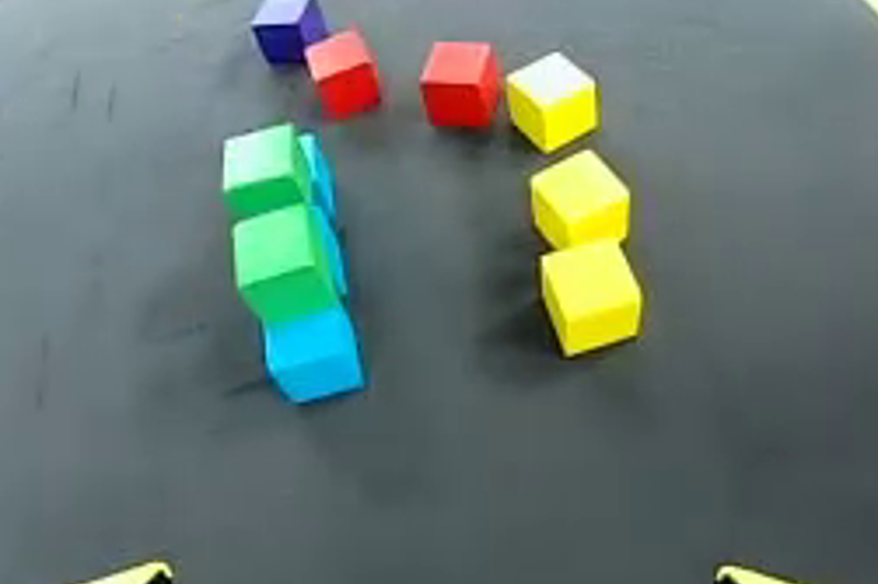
Q: Relative position in the image: is the blue cube at (x=316, y=347) right or left of the yellow cube at (x=596, y=302)?
A: left
Q: Move the green cube at (x=285, y=278), not the camera: which way, horizontally, gets it centred in the image?
A: right
Q: Imagine someone sliding the purple cube at (x=285, y=29) over to the yellow cube at (x=596, y=302). Right or left, in the image?
A: right
Q: Depth check: is the purple cube at (x=285, y=29) closer to or farther from the camera than the yellow cube at (x=596, y=302) is? Answer closer or farther.
A: farther
